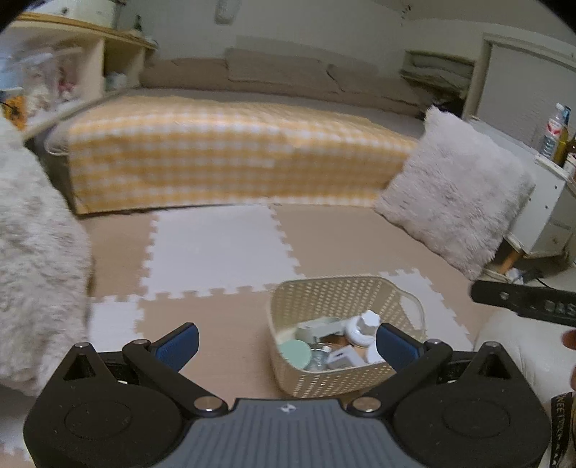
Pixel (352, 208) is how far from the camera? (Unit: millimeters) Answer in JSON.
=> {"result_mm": 750}
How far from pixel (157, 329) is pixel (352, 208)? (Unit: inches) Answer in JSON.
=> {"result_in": 23.7}
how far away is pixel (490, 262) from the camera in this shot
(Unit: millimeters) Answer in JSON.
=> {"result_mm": 654}
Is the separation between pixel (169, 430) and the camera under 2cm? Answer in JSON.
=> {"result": false}
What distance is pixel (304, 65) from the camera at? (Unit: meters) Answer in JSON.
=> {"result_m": 1.520}
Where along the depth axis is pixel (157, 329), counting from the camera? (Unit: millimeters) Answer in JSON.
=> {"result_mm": 360}
